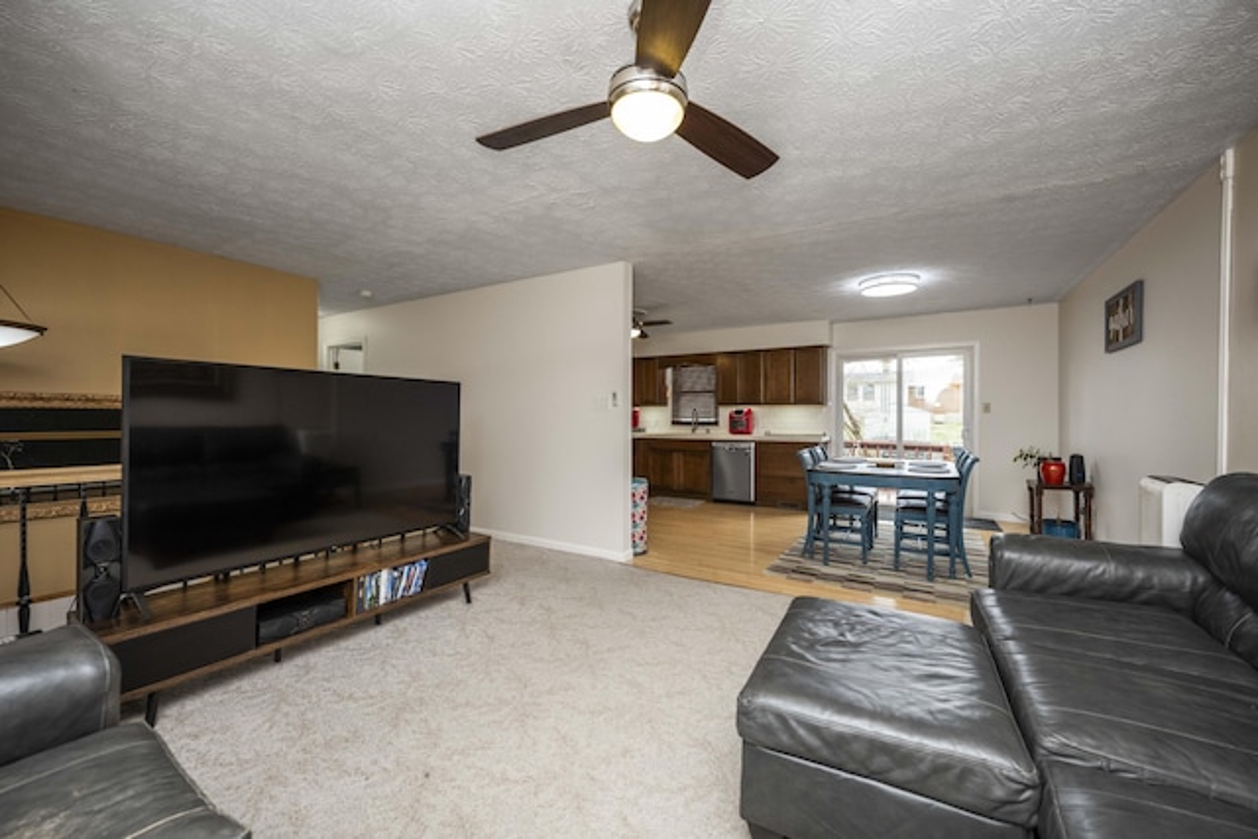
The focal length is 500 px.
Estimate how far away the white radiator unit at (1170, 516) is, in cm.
240.8
